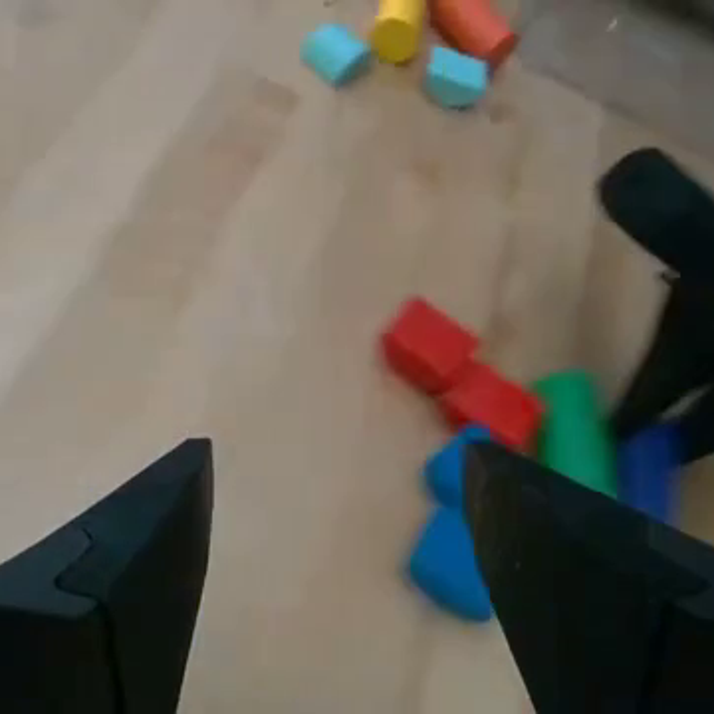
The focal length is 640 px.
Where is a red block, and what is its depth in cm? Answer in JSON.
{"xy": [429, 344], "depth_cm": 28.7}
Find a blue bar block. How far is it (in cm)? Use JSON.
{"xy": [447, 467], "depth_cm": 26.1}
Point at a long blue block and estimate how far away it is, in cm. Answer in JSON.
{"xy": [447, 576], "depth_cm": 24.0}
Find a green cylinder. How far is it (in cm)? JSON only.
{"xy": [574, 447], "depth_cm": 27.5}
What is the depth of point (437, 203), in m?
0.357
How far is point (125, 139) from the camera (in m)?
0.321
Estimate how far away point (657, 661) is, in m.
0.059
